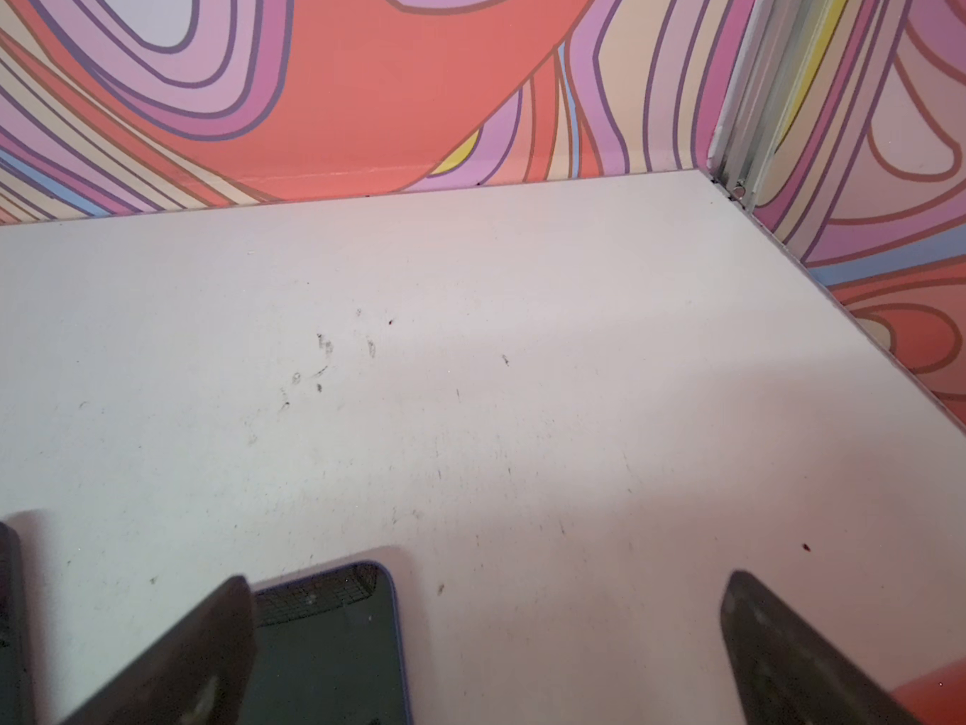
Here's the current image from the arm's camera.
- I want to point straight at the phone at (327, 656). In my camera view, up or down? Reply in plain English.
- Direction: down.
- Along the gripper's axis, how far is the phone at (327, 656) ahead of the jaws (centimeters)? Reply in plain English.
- 3.2cm forward.
